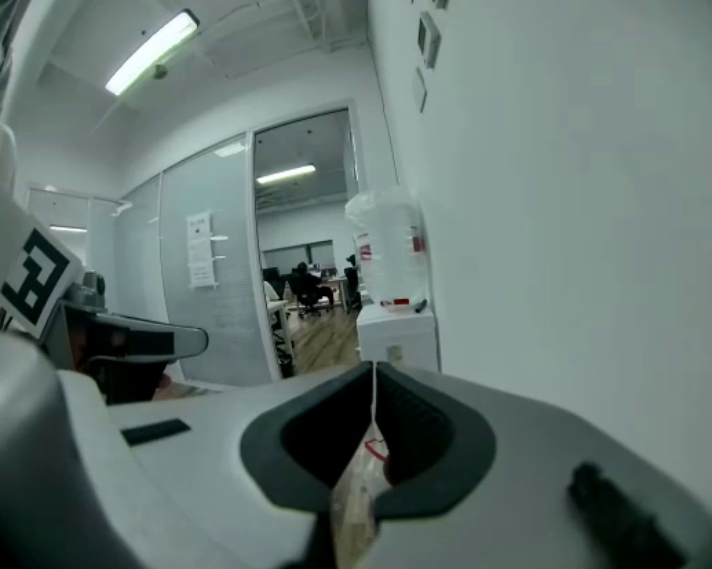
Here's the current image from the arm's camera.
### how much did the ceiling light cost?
i can't tell its price from a photo.

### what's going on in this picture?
a gripper's dark jaws are in the foreground holding what looks like a clear plastic bag, with a white wall on the right and an open doorway into an office with desks and chairs behind.

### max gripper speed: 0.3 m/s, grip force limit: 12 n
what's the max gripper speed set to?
0.3 m/s

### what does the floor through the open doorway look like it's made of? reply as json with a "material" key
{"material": "wood or wood-look planks"}

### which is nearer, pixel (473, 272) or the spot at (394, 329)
pixel (473, 272)

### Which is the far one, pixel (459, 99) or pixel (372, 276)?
pixel (372, 276)

